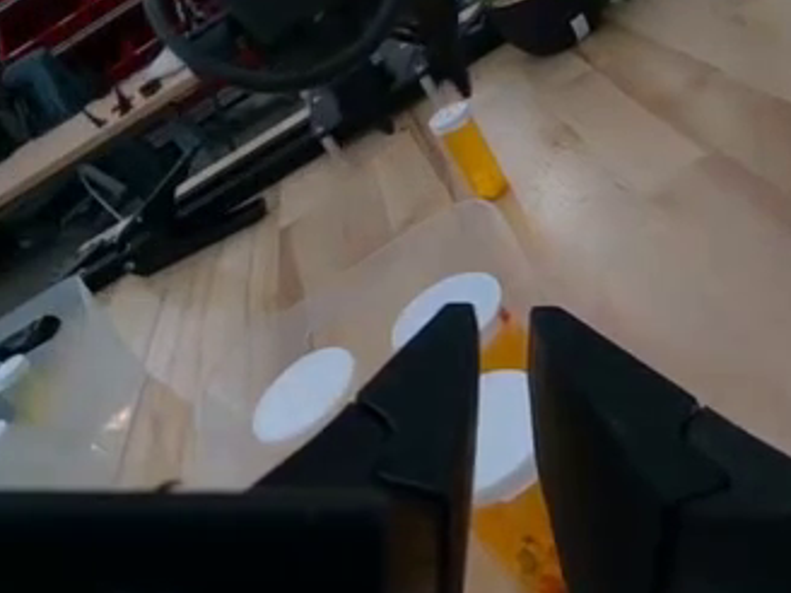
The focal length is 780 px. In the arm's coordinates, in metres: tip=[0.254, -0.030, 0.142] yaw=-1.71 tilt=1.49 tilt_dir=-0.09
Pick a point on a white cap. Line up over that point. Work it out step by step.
White cap: pixel (302, 401)
Spot straight below the gripper: below the picture
Offset right in the picture ≈ -0.114 m
Offset up in the picture ≈ 0.139 m
Picture right, in the arm's axes = (cos(yaw), sin(yaw)) = (cos(-1.71), sin(-1.71)) = (-0.139, -0.990)
Picture up, in the arm's axes = (-sin(yaw), cos(yaw)) = (0.990, -0.139)
Move = offset right · picture right + offset up · picture up = -0.114 · (-0.139, -0.990) + 0.139 · (0.990, -0.139) = (0.153, 0.094) m
New position = tip + move = (0.254, -0.030) + (0.153, 0.094) = (0.407, 0.064) m
Length of the move = √(0.153² + 0.094²) = 0.180 m
Lined up before the move (within 0.02 m)? 0.180 ≥ 0.02, so no
